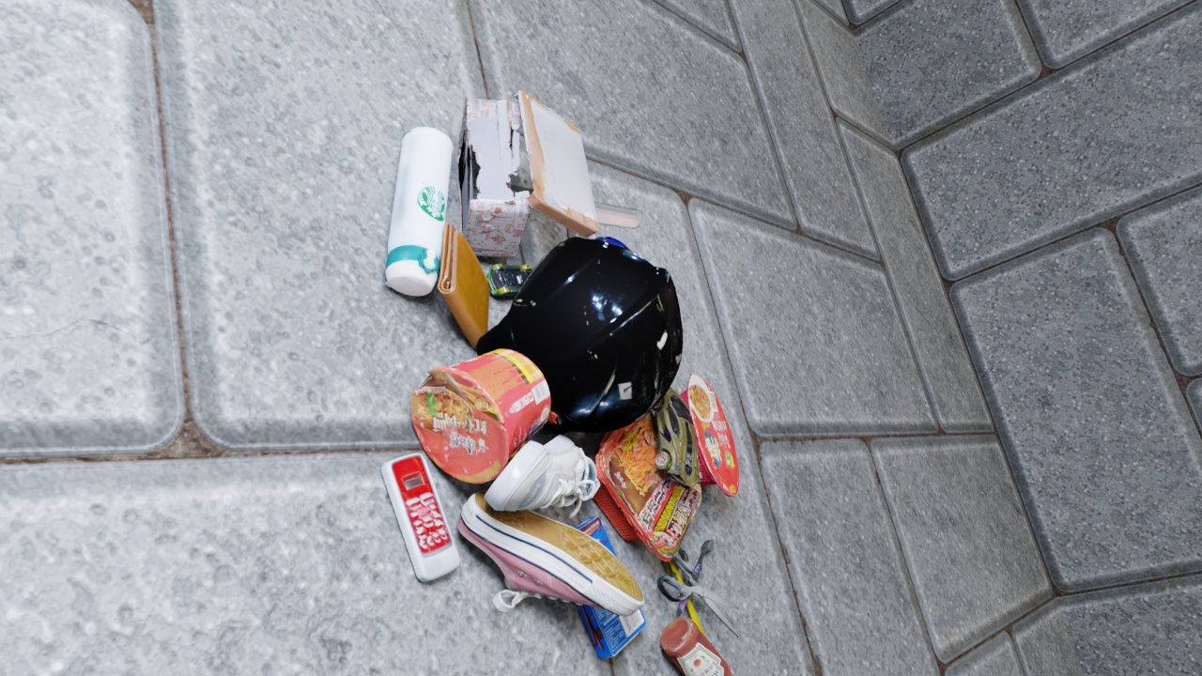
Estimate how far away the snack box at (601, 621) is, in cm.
110.0
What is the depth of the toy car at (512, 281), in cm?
117.5
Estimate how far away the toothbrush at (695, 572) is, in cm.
124.8
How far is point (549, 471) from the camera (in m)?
0.954
